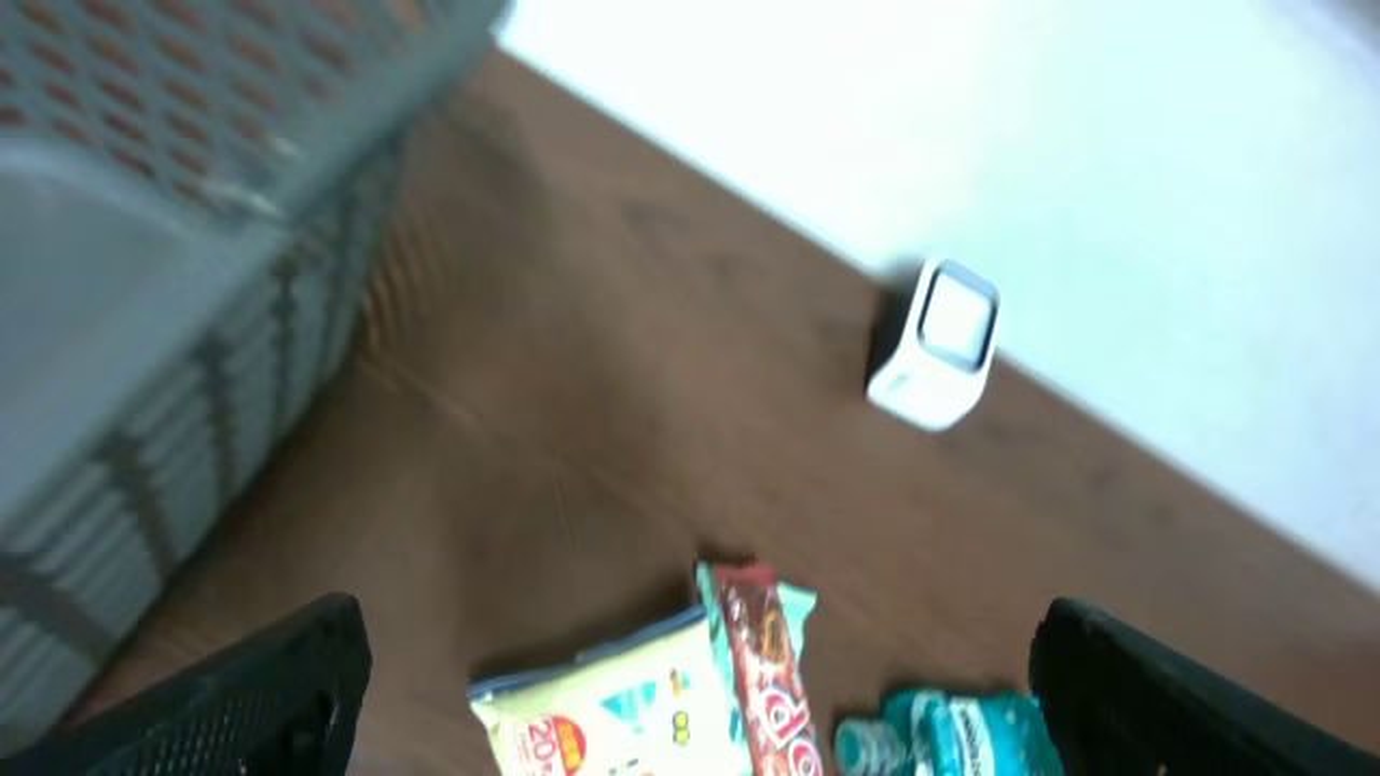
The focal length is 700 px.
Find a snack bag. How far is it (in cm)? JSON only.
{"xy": [744, 589], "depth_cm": 43.1}
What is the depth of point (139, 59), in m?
0.328
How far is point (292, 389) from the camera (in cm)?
33.0
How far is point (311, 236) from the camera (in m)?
0.229
